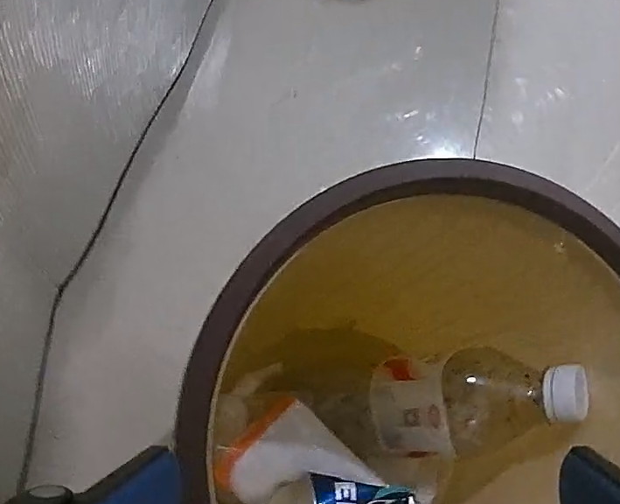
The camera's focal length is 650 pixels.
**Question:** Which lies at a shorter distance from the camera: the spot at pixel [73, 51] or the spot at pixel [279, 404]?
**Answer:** spot at pixel [73, 51]

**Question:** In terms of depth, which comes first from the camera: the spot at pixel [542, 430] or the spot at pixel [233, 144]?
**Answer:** spot at pixel [542, 430]

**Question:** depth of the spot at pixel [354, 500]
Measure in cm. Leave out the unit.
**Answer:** 33.3

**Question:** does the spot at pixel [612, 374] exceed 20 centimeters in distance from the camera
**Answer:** yes

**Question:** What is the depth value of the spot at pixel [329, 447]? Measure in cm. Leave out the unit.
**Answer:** 37.8

